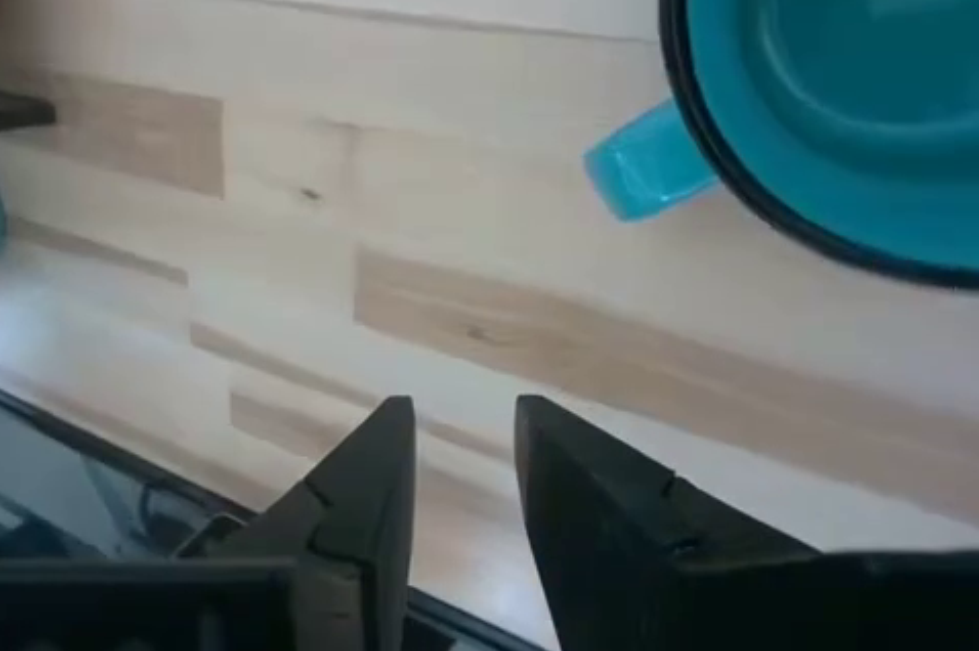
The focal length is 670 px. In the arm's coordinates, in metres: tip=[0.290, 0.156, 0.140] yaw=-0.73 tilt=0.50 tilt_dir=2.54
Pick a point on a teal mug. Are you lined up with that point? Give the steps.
Teal mug: at (859, 41)
Where the gripper would land: (636, 203)
Error right in the image ≈ 0.053 m
Error up in the image ≈ 0.054 m
Image right, in the arm's axes = (cos(yaw), sin(yaw)) = (cos(-0.73), sin(-0.73)) = (0.745, -0.667)
Image up, in the arm's axes = (-sin(yaw), cos(yaw)) = (0.667, 0.745)
Move = error right · image right + error up · image up = 0.053 · (0.745, -0.667) + 0.054 · (0.667, 0.745) = (0.076, 0.005) m
Goal = tip + move = (0.290, 0.156) + (0.076, 0.005) = (0.366, 0.161) m
Length of the move = √(0.076² + 0.005²) = 0.076 m
Lined up (within 0.02 m)? 0.076 ≥ 0.02, so no
